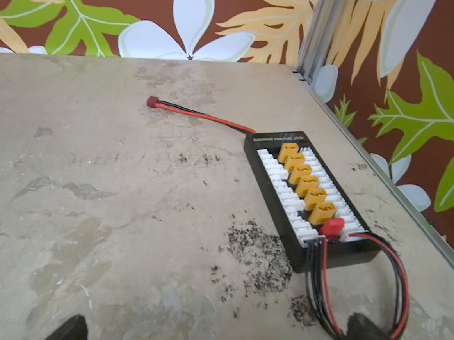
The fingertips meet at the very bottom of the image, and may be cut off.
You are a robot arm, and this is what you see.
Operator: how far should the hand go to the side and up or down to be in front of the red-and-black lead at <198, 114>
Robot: Correction is 0.9 in to the left and 0.5 in up.
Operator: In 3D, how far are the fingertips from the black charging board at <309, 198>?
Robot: Close to 5.8 in.
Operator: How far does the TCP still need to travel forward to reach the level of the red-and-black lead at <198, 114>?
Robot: 9.9 in ahead.
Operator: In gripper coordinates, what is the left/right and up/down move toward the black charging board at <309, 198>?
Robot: The in-plane displacement from the gripper axis to the black charging board at <309, 198> amounts to 3.0 in to the right and 0.8 in down.
